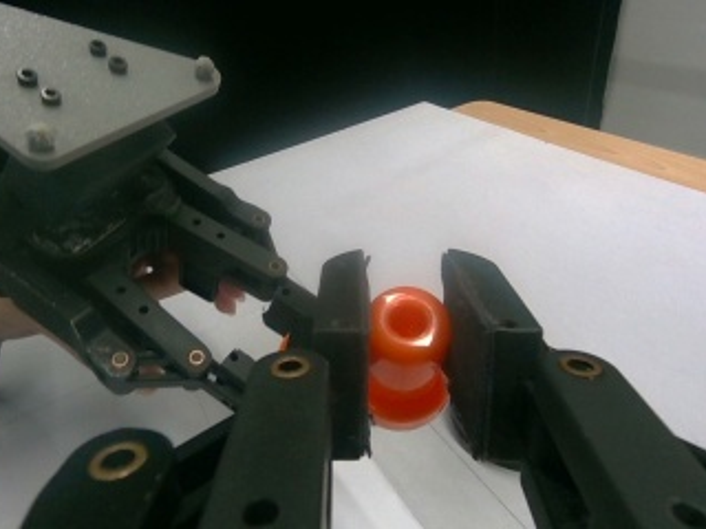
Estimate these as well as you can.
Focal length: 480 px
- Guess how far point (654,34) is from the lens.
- 1.352 metres
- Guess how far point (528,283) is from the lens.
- 0.307 metres
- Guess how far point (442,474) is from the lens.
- 0.212 metres
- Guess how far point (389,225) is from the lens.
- 0.386 metres
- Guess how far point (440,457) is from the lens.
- 0.219 metres
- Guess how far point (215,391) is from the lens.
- 0.157 metres
